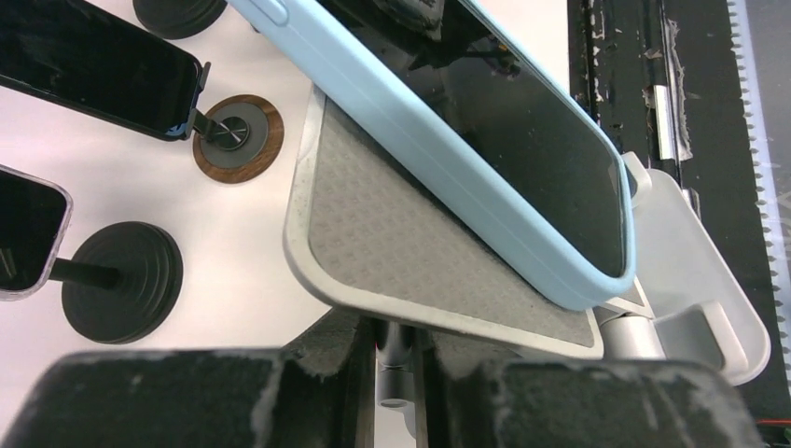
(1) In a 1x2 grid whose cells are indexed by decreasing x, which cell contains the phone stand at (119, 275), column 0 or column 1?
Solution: Column 1
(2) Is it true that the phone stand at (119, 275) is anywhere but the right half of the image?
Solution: Yes
